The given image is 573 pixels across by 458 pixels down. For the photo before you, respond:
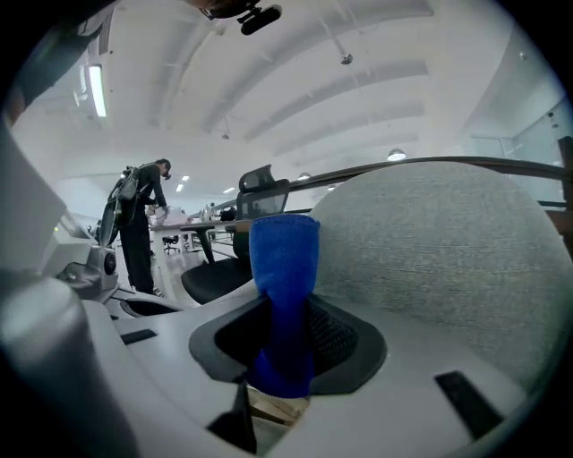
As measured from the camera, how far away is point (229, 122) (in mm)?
3069

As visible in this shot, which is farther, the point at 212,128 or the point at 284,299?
the point at 212,128

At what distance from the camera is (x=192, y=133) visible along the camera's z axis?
9.765ft

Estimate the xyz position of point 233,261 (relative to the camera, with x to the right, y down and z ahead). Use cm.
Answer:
(-41.2, 24.9, 97.2)

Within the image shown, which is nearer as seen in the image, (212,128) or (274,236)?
(274,236)

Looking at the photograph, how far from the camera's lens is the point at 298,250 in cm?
10.2

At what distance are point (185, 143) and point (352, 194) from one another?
17.022 feet

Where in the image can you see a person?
(135, 228)

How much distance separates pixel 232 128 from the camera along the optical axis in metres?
3.346

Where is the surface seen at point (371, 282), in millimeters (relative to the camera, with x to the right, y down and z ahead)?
(80, 52, 115)

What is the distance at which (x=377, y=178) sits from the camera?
0.415 feet

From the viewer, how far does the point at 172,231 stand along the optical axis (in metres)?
0.766

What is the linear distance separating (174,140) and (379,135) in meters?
6.459

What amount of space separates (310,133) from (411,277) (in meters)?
5.090

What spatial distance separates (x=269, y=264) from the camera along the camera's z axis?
99 millimetres

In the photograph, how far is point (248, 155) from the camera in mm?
4674

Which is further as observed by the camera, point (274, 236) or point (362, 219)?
point (362, 219)

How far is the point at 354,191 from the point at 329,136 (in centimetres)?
515.2
